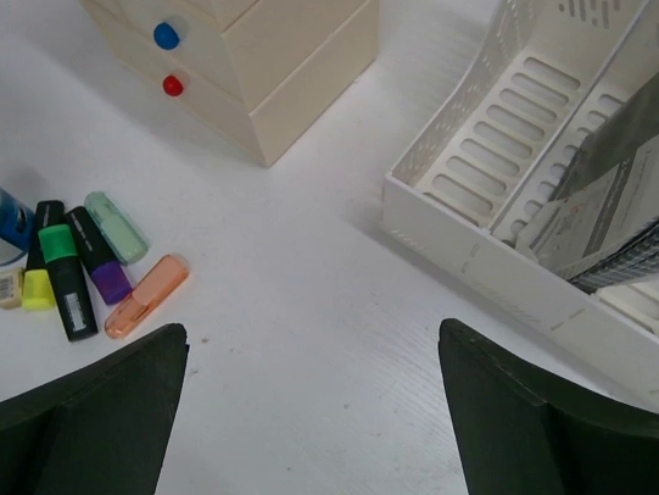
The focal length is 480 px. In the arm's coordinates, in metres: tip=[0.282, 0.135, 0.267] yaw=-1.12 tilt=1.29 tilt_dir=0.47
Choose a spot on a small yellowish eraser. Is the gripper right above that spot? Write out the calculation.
Small yellowish eraser: at (11, 281)
Going straight down, the gripper lands at: (340, 420)
Gap right in the image: about -0.288 m
Gap up in the image: about 0.118 m
Image right, in the arm's axes = (cos(yaw), sin(yaw)) = (cos(-1.12), sin(-1.12)) = (0.436, -0.900)
Image up, in the arm's axes = (-sin(yaw), cos(yaw)) = (0.900, 0.436)
Move = gap right * image right + gap up * image up = -0.288 * (0.436, -0.900) + 0.118 * (0.900, 0.436) = (-0.019, 0.311) m
Goal = tip + move = (0.282, 0.135) + (-0.019, 0.311) = (0.263, 0.446) m
Length of the move = sqrt((-0.019)^2 + 0.311^2) = 0.312 m
Lined up (within 0.02 m)? 0.312 >= 0.02, so no
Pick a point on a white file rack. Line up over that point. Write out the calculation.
White file rack: at (576, 40)
Going straight down, the gripper lands at: (340, 420)
Gap right in the image: about 0.226 m
Gap up in the image: about 0.327 m
Image right, in the arm's axes = (cos(yaw), sin(yaw)) = (cos(-1.12), sin(-1.12)) = (0.436, -0.900)
Image up, in the arm's axes = (-sin(yaw), cos(yaw)) = (0.900, 0.436)
Move = gap right * image right + gap up * image up = 0.226 * (0.436, -0.900) + 0.327 * (0.900, 0.436) = (0.393, -0.061) m
Goal = tip + move = (0.282, 0.135) + (0.393, -0.061) = (0.675, 0.074) m
Length of the move = sqrt(0.393^2 + (-0.061)^2) = 0.398 m
Lined up already (within 0.02 m)? 0.398 >= 0.02, so no
